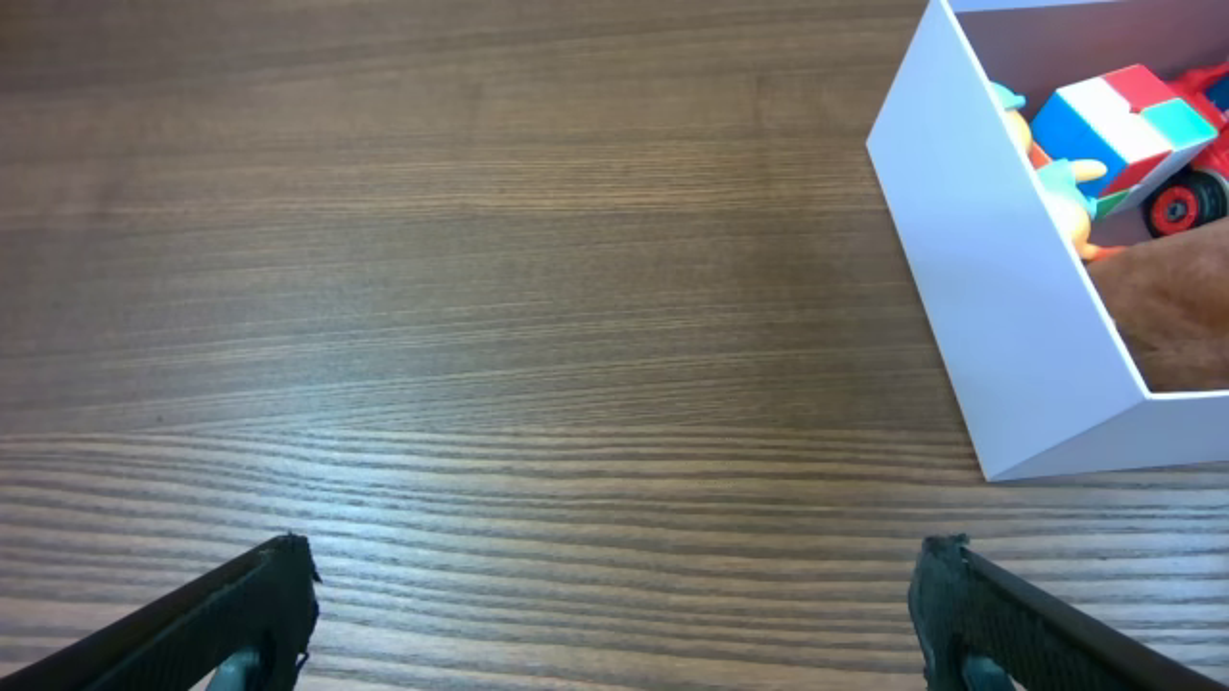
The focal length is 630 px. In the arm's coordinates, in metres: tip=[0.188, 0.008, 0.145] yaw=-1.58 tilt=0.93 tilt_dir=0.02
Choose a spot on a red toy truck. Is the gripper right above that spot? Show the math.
Red toy truck: at (1187, 202)
Spot straight below the gripper: (627, 625)
Error right in the image ≈ 0.260 m
Error up in the image ≈ 0.179 m
Image right, in the arm's axes = (cos(yaw), sin(yaw)) = (cos(-1.58), sin(-1.58)) = (-0.009, -1.000)
Image up, in the arm's axes = (-sin(yaw), cos(yaw)) = (1.000, -0.009)
Move = error right · image right + error up · image up = 0.260 · (-0.009, -1.000) + 0.179 · (1.000, -0.009) = (0.177, -0.262) m
Goal = tip + move = (0.188, 0.008) + (0.177, -0.262) = (0.365, -0.254) m
Distance to move = √(0.177² + (-0.262)²) = 0.316 m
Lined up (within 0.02 m)? 0.316 ≥ 0.02, so no
